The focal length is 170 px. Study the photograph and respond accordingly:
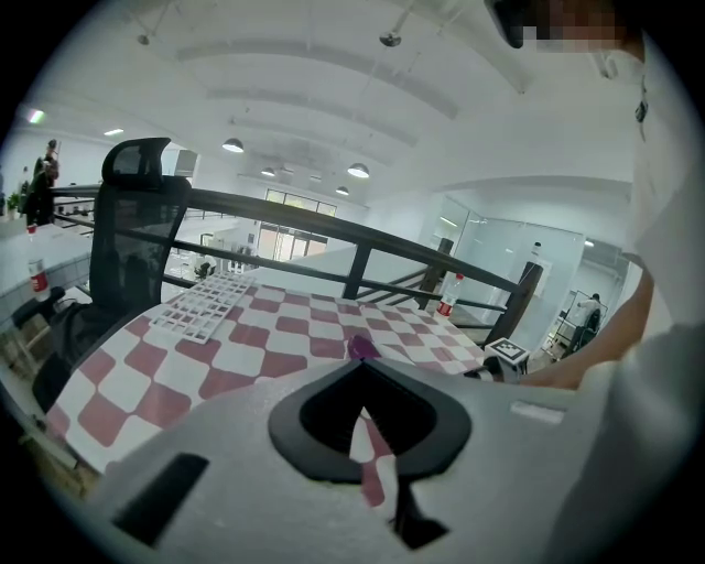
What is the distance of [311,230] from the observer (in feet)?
1.985

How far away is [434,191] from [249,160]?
5.352m

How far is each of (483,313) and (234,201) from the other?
4.602 metres

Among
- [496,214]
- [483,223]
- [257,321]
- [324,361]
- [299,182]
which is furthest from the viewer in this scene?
[299,182]

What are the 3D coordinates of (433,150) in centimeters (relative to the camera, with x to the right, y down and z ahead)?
(154.4, -259.5, 265.7)

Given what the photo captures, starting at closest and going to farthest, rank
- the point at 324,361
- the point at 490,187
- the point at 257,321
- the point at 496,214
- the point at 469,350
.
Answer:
the point at 324,361
the point at 257,321
the point at 469,350
the point at 490,187
the point at 496,214

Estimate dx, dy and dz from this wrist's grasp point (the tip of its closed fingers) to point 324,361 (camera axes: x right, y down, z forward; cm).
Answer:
(-7.4, 11.8, 21.7)

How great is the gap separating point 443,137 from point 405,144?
3.712 ft

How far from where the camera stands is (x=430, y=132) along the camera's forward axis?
268.4cm

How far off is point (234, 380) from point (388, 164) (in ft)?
17.440

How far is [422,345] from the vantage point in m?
0.483

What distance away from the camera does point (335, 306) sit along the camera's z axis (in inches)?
22.25

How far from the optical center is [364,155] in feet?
13.094

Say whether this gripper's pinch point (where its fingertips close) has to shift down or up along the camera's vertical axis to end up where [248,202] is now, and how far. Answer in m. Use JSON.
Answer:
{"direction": "up", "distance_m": 0.332}

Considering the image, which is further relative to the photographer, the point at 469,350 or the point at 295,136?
the point at 295,136

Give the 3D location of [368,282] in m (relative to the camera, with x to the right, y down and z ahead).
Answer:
(0.058, 0.010, 0.757)

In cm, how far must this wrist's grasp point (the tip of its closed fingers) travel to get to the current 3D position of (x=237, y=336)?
33.1

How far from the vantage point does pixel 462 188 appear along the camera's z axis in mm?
2241

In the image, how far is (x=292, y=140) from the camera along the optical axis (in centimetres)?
369.4

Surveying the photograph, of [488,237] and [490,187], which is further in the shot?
[488,237]

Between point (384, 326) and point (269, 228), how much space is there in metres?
4.965

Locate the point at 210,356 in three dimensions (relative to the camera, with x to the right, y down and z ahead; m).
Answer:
(-0.264, 0.139, 0.233)

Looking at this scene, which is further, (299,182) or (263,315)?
(299,182)

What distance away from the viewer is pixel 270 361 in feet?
0.921

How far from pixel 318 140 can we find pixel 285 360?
17.165 ft

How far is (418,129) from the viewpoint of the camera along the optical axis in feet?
8.862

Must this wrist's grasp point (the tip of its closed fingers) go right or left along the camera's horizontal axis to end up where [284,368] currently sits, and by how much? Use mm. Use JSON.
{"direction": "left", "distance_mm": 141}
